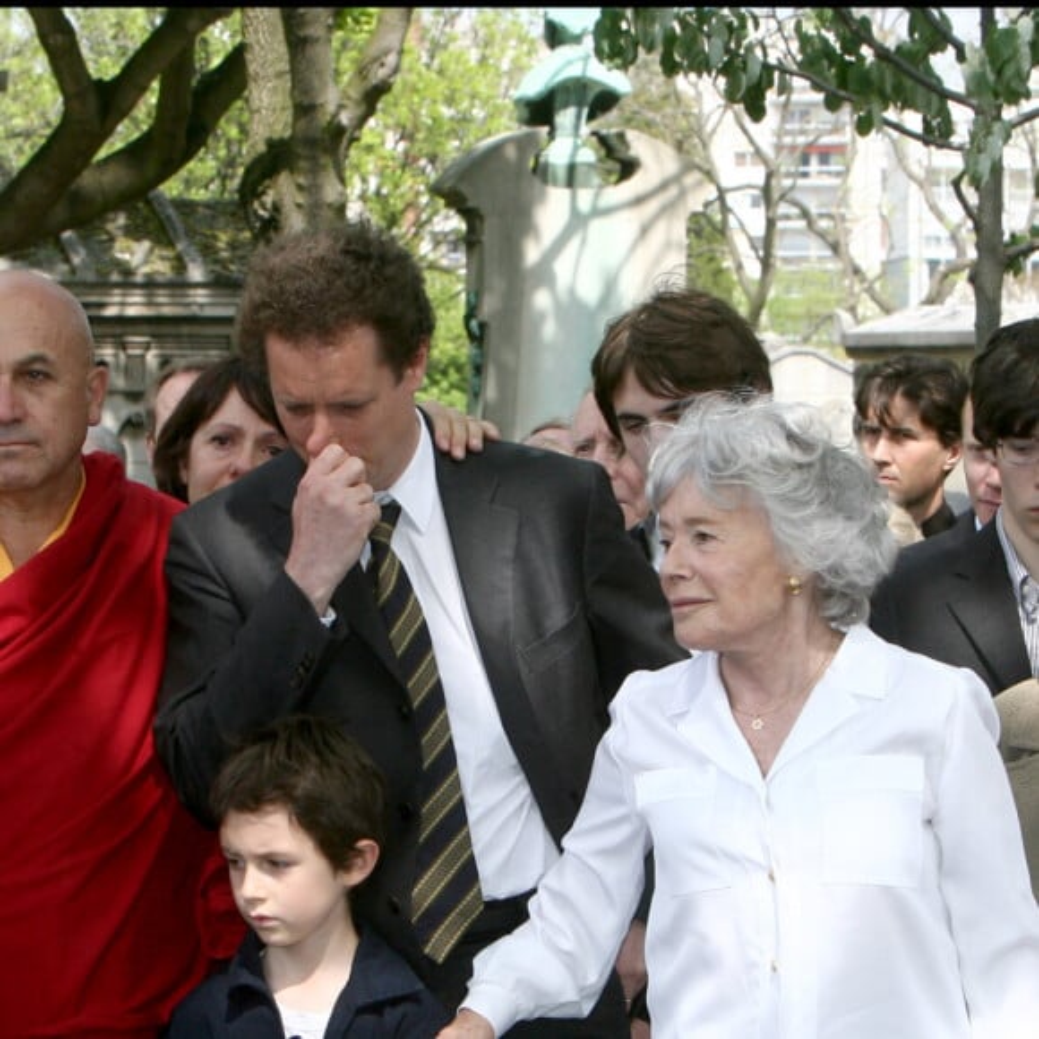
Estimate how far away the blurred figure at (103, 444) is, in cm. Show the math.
Opposite edges: (85, 440), (126, 457)
True size ≈ 11.5 cm
Size in pixels = √((126 - 85)² + (457 - 440)²) = 44 px
Focal length ≈ 2140 px
Distance = focal length × true size / size in pixels = 2140 × 11.5 / 44 = 559.3 cm
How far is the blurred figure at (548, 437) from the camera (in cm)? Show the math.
Opposite edges: (523, 440), (573, 452)
True size ≈ 14.5 cm
Size in pixels = √((573 - 523)² + (452 - 440)²) = 51 px
Distance = focal length × true size / size in pixels = 2140 × 14.5 / 51 = 608.4 cm
